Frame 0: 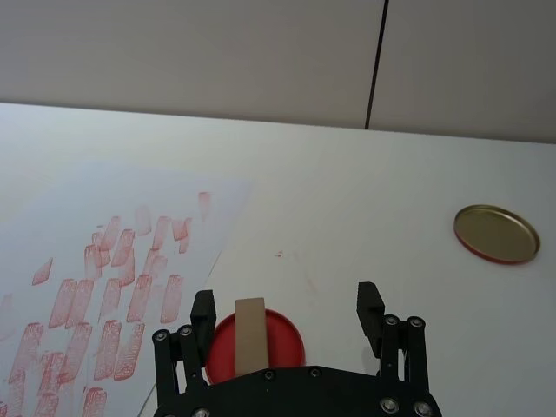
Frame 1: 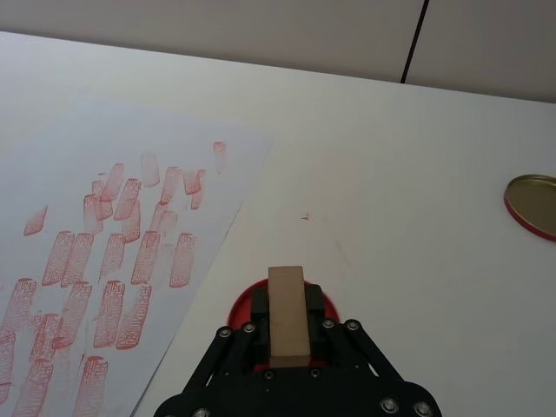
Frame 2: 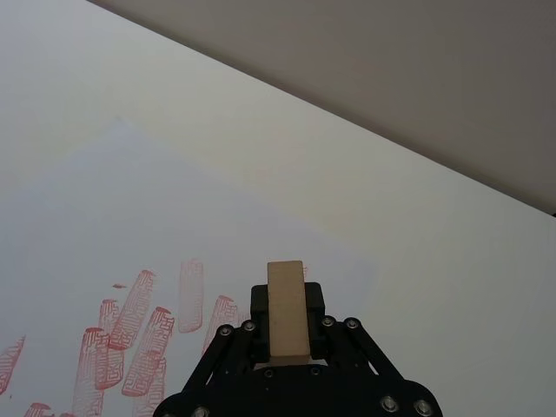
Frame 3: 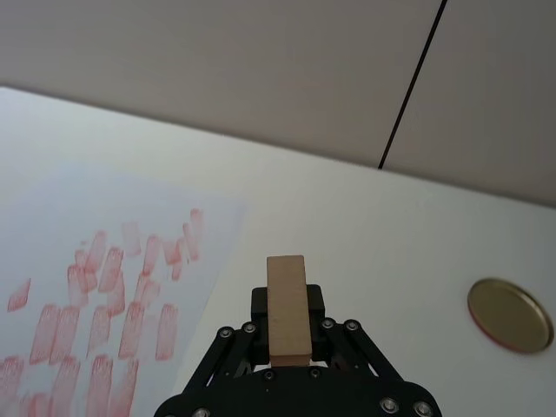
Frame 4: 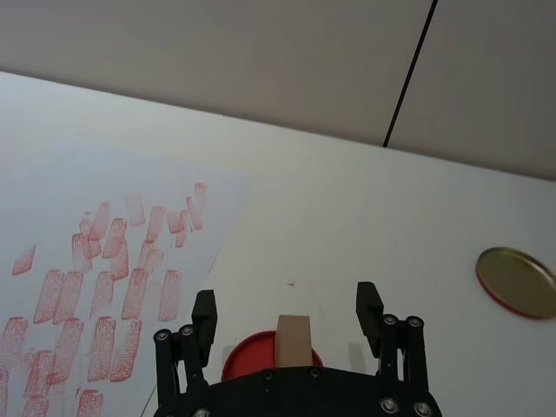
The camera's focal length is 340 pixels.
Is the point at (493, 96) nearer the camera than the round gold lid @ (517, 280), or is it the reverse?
That would be the round gold lid @ (517, 280).
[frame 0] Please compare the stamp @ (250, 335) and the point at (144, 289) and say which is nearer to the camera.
It looks like the stamp @ (250, 335) is nearer.
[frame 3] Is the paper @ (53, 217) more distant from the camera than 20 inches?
Nope
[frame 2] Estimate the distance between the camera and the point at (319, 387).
Somewhere near 4.2 inches.
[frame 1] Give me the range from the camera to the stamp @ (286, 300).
The camera is 6.2 inches from the stamp @ (286, 300).
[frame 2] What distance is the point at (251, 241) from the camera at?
Close to 7.5 inches.
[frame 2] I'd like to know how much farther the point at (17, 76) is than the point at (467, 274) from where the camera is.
The point at (17, 76) is farther by 1.3 inches.
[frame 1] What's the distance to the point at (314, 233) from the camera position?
About 9.9 inches.
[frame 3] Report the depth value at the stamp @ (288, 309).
About 6.0 inches.
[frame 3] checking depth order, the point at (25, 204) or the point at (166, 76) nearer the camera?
Closer: the point at (25, 204)
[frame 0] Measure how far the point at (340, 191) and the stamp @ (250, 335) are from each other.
roughly 7.3 inches
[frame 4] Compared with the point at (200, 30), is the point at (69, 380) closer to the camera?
Yep
